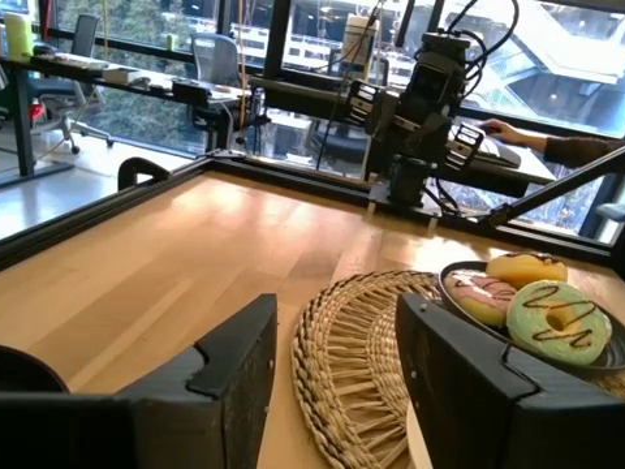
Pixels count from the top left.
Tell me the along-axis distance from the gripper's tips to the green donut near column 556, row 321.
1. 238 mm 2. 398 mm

1

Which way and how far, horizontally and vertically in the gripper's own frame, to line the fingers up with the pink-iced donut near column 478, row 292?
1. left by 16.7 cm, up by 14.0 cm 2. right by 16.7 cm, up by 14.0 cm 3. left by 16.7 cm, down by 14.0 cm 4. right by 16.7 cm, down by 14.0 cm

4

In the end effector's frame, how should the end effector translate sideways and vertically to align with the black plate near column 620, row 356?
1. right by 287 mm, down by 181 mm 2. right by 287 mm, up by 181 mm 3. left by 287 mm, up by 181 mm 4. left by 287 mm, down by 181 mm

1

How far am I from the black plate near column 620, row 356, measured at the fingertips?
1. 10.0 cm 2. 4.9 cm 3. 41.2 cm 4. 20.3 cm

3

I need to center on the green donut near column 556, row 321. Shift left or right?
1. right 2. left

1

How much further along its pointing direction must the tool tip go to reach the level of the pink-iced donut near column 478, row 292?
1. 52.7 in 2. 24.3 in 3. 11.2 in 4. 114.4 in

3

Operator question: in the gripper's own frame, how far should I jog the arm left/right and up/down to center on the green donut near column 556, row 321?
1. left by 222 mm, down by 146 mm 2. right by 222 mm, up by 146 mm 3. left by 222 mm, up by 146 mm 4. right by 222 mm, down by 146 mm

4

